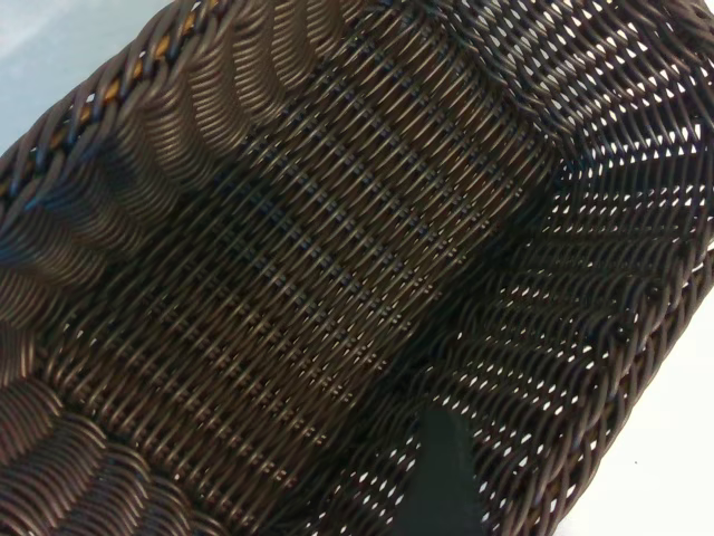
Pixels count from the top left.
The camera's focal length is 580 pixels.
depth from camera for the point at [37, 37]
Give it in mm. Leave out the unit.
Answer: 263
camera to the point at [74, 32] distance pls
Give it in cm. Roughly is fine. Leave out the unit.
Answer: 27
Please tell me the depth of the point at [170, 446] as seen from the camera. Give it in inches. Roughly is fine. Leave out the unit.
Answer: 11
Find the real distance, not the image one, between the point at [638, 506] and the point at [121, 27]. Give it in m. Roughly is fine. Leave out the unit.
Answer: 0.41
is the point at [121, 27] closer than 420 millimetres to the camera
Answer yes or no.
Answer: yes
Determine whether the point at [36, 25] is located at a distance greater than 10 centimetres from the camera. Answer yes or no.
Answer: yes
